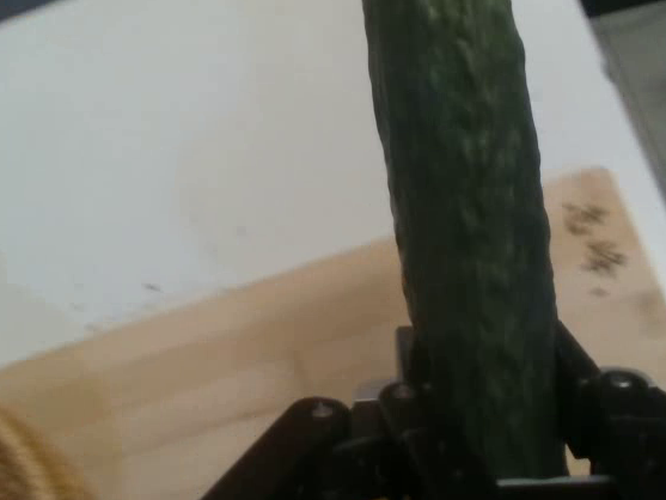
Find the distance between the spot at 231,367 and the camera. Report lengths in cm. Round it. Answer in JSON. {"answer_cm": 39}
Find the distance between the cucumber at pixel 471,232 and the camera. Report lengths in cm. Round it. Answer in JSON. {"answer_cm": 14}
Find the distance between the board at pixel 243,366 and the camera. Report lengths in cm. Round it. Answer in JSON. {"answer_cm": 39}
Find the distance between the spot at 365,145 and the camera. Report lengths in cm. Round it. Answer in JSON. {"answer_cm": 43}
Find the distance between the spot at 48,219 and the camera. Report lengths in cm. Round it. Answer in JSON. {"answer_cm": 46}
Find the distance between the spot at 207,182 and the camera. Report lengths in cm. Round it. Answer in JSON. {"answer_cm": 45}
